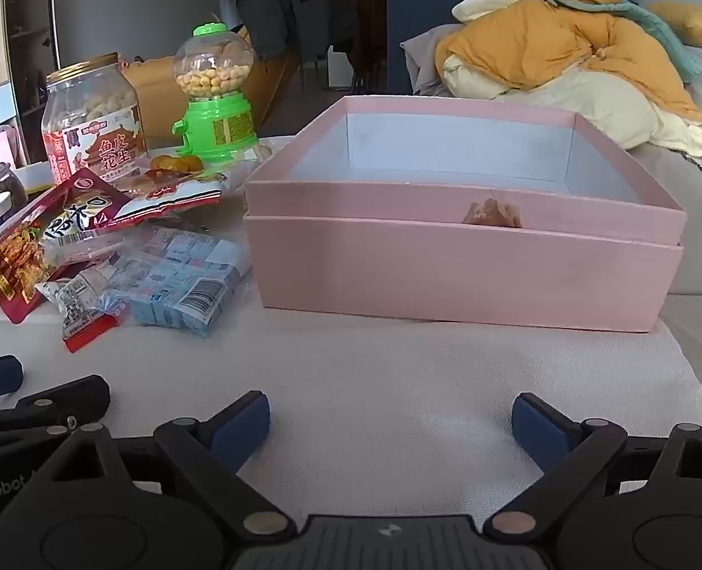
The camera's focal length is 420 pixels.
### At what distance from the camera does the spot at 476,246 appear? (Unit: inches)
About 6.6 in.

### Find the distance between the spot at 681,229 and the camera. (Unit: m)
About 0.141 m.

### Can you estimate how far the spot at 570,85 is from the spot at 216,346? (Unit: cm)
About 81.6 cm.

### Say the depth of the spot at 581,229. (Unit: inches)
About 6.1 in.

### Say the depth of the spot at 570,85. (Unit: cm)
About 68.3 cm.

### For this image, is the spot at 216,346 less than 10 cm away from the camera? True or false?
False.

